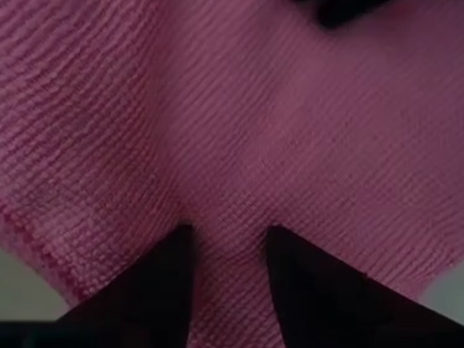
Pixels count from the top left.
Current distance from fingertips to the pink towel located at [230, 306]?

0.6 inches

